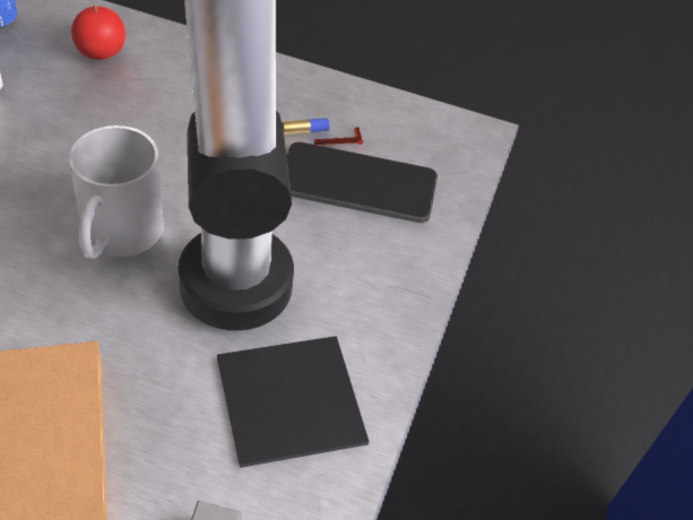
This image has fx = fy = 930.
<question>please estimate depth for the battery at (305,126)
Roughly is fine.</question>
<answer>Roughly 39 inches</answer>
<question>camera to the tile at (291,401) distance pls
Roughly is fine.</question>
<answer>Roughly 31 inches</answer>
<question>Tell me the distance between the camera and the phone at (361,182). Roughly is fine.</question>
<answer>Roughly 38 inches</answer>
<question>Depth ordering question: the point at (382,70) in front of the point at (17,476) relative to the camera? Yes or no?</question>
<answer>No</answer>
